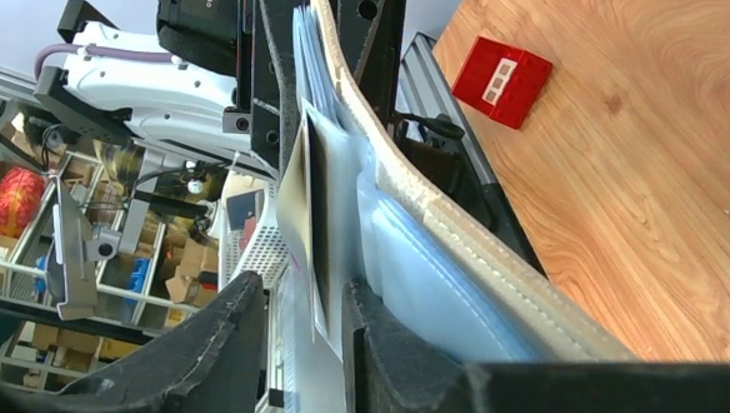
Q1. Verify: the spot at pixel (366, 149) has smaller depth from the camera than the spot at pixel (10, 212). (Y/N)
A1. Y

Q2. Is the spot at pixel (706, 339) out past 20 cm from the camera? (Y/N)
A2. Y

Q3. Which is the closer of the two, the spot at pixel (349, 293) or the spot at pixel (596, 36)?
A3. The spot at pixel (349, 293)

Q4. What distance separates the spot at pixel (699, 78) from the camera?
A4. Around 34.7 cm

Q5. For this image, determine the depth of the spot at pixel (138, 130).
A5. Around 51.4 cm

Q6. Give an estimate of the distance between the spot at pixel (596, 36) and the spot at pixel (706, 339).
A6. Around 25.6 cm

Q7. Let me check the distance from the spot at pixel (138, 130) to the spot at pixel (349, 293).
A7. Around 45.3 cm

